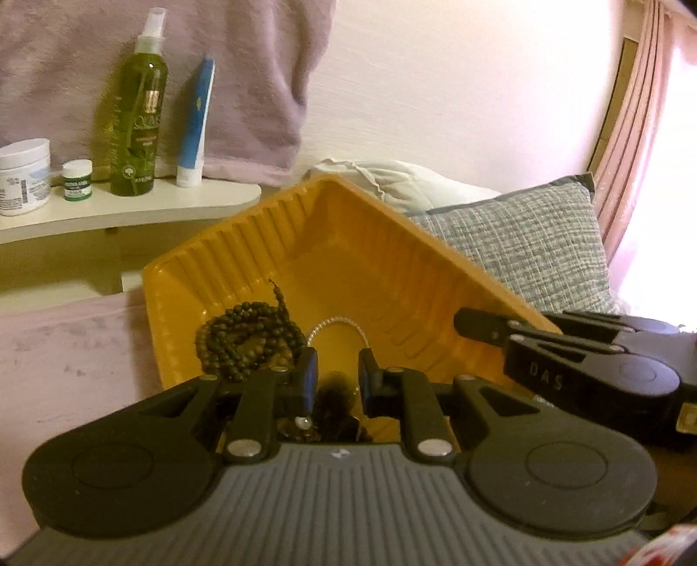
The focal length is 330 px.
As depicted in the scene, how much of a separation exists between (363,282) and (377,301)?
0.082 feet

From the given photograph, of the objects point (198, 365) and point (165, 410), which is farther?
point (198, 365)

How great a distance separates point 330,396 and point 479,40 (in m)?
0.705

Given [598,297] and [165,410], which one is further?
[598,297]

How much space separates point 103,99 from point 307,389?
1.044 ft

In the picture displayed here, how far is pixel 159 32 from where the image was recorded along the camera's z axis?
0.190m

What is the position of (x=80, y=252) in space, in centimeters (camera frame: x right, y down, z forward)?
(-30.2, -2.7, 28.8)

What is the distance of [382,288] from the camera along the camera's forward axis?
0.278m

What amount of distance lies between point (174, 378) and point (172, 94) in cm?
26.5

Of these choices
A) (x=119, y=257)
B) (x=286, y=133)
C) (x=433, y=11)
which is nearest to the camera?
(x=119, y=257)

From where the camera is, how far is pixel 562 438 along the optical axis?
53 mm

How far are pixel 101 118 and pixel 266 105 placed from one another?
0.184 meters

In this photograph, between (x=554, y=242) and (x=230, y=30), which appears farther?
(x=554, y=242)

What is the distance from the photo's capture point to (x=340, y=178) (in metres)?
0.298

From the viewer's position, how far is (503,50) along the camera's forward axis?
55.2 centimetres

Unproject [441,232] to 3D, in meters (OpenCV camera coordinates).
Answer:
(0.116, -0.050, 0.360)

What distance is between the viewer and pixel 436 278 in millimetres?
220

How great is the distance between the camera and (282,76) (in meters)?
0.316

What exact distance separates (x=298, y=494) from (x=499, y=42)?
83.5 centimetres

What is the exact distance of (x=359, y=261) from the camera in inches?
11.92

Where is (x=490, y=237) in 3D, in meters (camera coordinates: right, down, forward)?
(0.173, -0.044, 0.344)

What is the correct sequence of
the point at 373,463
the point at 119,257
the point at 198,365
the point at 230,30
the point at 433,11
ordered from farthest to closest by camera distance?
the point at 433,11 → the point at 119,257 → the point at 230,30 → the point at 198,365 → the point at 373,463

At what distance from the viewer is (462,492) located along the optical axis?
0.045 m
